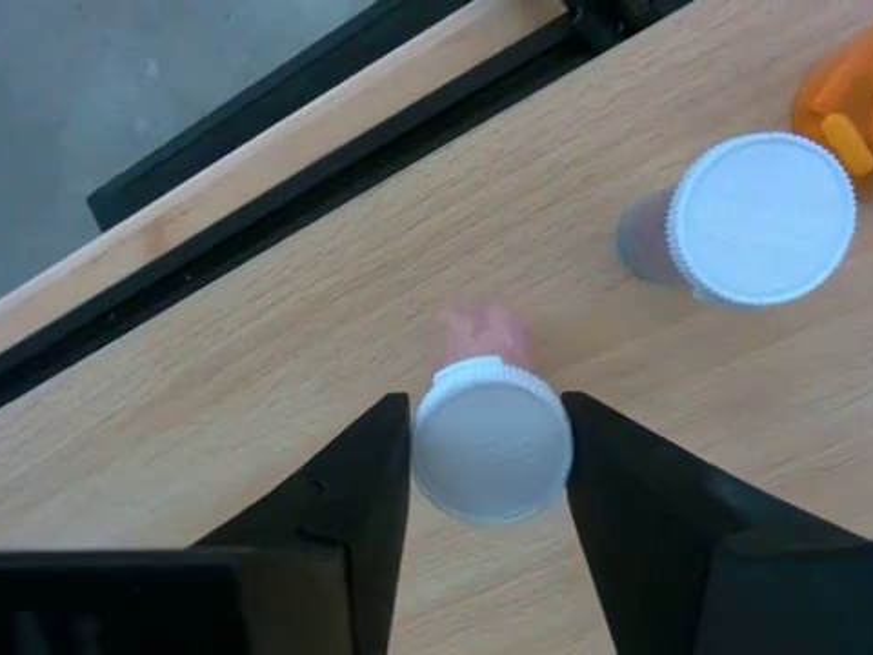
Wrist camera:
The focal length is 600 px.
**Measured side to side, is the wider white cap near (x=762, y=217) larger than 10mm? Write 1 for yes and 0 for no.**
1

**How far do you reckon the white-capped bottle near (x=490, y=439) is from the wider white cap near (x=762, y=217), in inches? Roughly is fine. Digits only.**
2

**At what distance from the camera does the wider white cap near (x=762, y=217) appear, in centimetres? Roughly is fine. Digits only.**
9

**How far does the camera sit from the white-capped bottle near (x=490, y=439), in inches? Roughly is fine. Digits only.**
4

